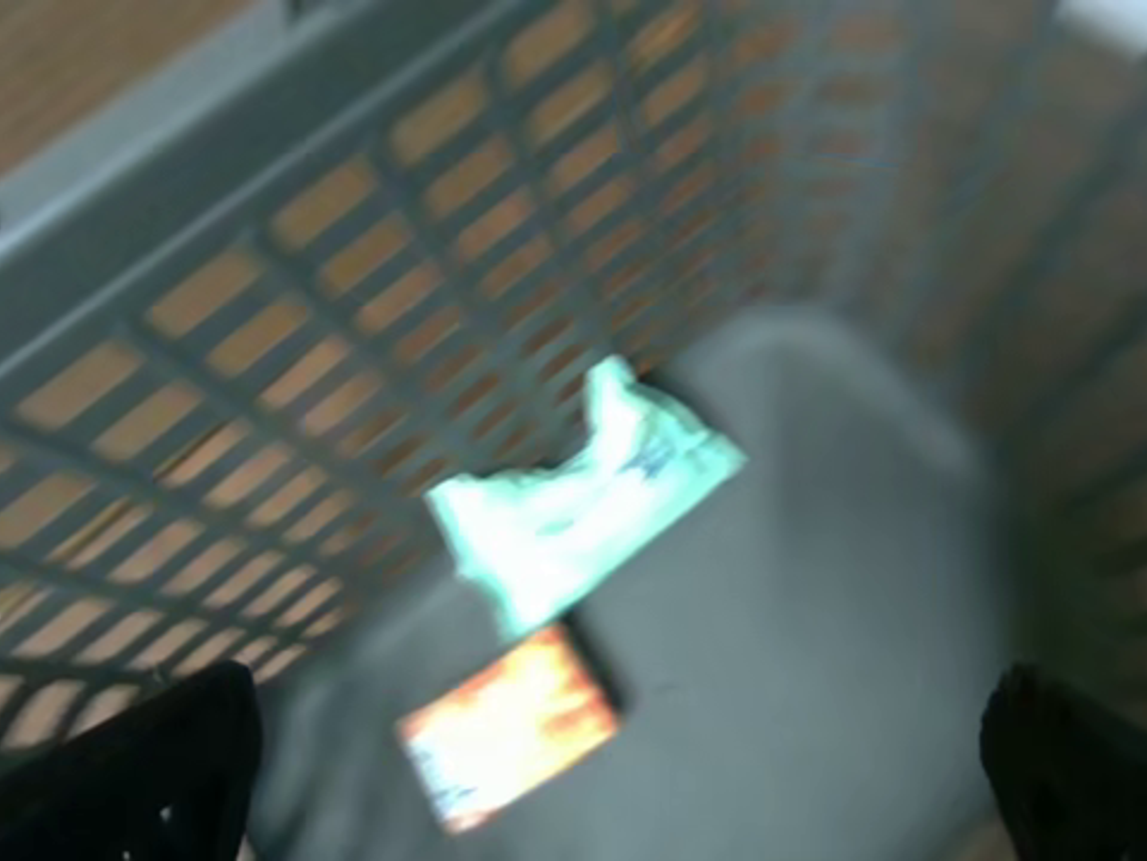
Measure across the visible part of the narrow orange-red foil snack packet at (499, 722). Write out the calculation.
True span ≈ 5.0 cm
Edges: (471, 677), (539, 784)
Span in the image = sqrt((539 - 471)^2 + (784 - 677)^2) = 127 px
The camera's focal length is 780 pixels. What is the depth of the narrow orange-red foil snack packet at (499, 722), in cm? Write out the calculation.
Distance from the camera = focal length * true span / span in the image = 780 * 5.0 / 127 = 30.7 cm
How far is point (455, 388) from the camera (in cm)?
28.2
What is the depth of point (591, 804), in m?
0.328
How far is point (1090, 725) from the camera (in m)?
0.074
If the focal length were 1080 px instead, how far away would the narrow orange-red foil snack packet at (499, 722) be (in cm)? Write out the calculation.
Distance from the camera = focal length * true span / span in the image = 1080 * 5.0 / 127 = 42.5 cm
